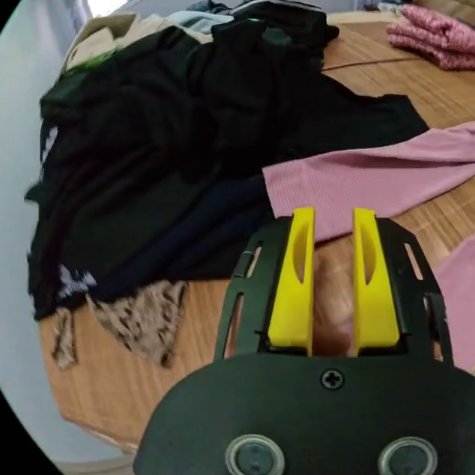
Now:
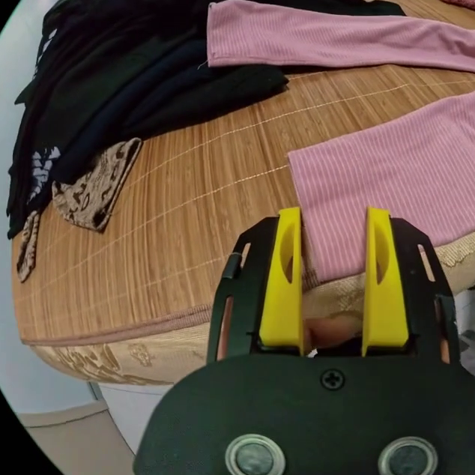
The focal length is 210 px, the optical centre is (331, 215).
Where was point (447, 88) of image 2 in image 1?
[462, 212]
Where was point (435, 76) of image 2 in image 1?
[451, 200]
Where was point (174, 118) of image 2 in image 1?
[221, 273]
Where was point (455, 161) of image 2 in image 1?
[469, 304]
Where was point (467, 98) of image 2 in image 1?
out of view
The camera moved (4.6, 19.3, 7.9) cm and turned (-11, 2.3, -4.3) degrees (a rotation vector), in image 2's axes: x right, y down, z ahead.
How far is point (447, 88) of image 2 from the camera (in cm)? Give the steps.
Match in image 1: (462, 212)
Lens distortion: too large to triangulate
Estimated depth: about 34.2 cm
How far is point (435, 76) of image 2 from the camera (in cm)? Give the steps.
Match in image 1: (451, 200)
Lens distortion: too large to triangulate
Estimated depth: about 35.4 cm
